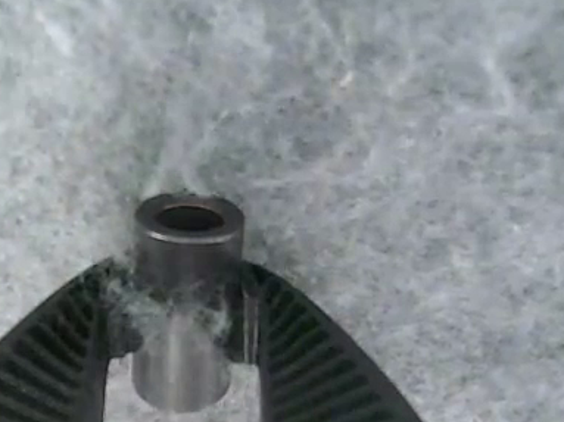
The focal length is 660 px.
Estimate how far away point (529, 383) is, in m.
0.126
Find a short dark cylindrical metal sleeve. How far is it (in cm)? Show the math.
Position in the image: (189, 235)
Opposite edges: (182, 411), (191, 195)
Span in the image = sqrt((191 - 182)**2 + (411 - 195)**2) = 216 px
Real span ~ 3.5 cm
Distance from the camera = focal length * real span / span in the image = 660 * 3.5 / 216 = 10.7 cm
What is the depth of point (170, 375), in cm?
10.6
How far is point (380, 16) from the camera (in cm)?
10.3
